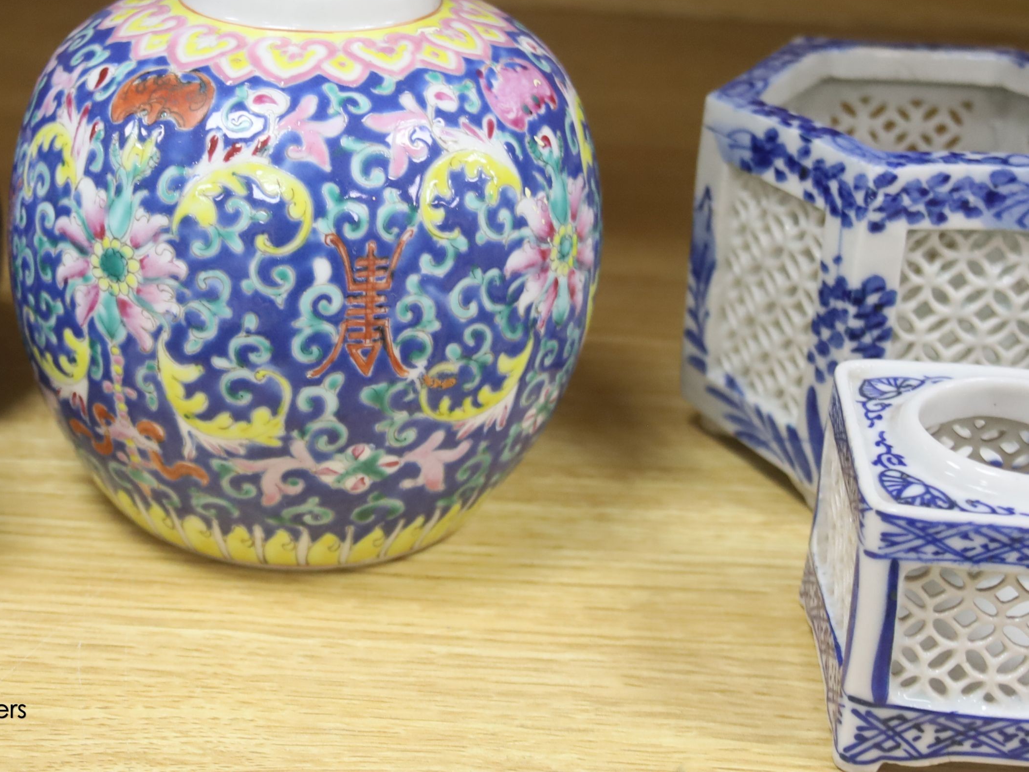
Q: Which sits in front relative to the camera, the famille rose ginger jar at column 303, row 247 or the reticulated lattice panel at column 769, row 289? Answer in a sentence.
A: The famille rose ginger jar is nearer the lens.
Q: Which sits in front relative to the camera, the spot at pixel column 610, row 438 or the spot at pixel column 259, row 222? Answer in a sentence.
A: The spot at pixel column 259, row 222 is nearer the lens.
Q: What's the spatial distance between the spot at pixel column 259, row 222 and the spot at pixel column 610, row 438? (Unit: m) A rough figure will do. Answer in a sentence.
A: They're about 0.20 meters apart.
